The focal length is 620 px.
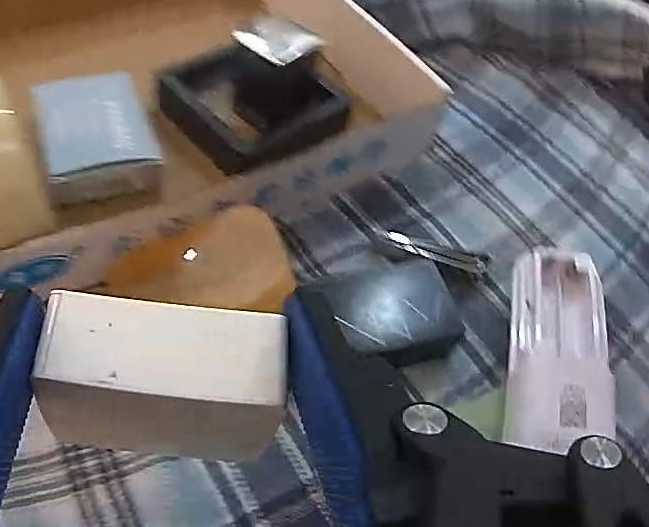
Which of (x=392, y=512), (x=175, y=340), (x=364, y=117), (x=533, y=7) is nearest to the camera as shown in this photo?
(x=392, y=512)

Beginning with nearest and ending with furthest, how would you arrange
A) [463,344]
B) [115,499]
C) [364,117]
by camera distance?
[115,499]
[463,344]
[364,117]

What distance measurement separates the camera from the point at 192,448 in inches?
4.91

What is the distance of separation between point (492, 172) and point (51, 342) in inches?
9.42

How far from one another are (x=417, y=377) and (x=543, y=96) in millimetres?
209

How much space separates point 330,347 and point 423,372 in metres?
0.13

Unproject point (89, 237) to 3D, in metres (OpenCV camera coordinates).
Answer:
(-0.076, -0.007, 0.189)

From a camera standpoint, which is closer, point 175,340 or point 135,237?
point 175,340

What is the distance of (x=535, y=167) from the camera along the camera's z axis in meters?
0.30

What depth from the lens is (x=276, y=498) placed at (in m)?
0.18

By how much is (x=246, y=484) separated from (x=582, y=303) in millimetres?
138

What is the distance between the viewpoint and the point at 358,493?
0.250ft

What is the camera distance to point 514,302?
230 millimetres

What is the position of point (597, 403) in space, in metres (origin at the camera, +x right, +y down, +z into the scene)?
(0.093, 0.049, 0.188)

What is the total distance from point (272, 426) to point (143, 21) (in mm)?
280

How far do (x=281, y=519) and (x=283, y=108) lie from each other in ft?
0.55

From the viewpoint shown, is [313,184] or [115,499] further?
[313,184]

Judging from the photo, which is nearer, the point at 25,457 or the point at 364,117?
the point at 25,457

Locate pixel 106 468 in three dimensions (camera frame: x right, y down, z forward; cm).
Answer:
(-6.3, 6.6, 17.6)

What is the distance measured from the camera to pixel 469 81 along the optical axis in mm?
345

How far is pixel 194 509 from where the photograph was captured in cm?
17.4

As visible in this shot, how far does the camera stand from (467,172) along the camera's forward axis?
291mm

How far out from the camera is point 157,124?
0.893 ft
